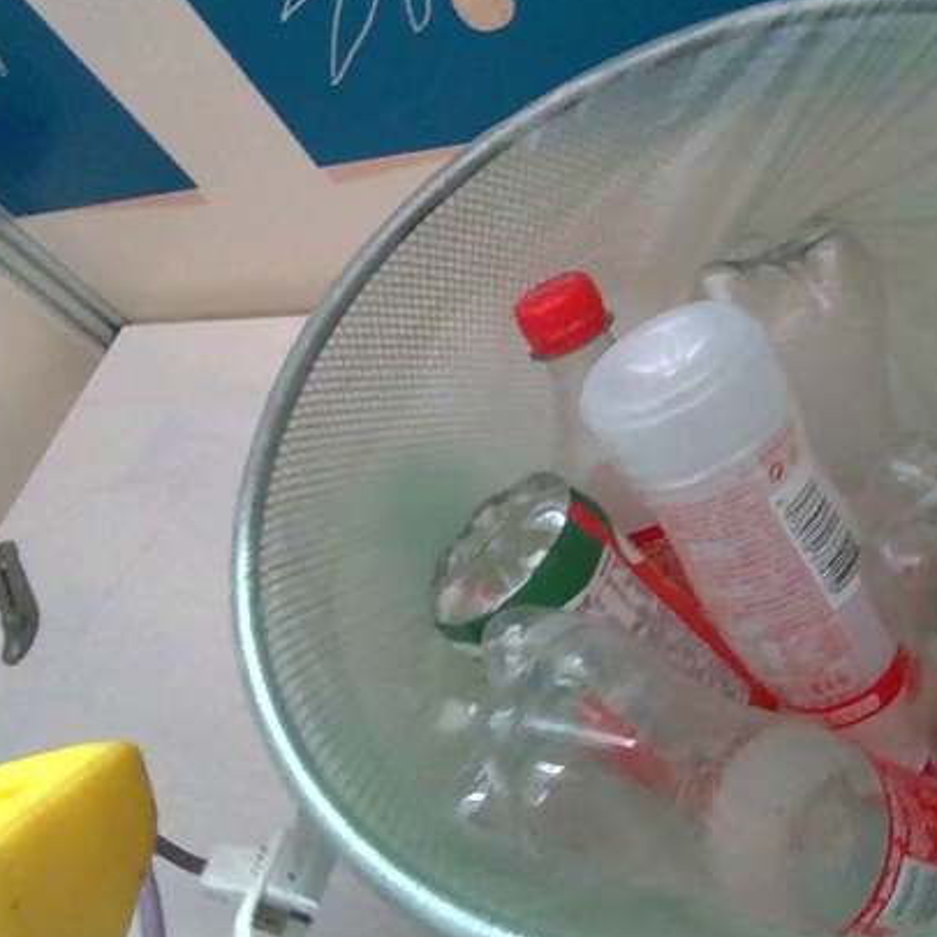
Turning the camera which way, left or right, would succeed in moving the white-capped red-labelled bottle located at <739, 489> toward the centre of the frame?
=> right
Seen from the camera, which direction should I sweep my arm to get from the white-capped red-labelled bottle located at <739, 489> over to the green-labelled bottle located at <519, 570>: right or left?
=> left
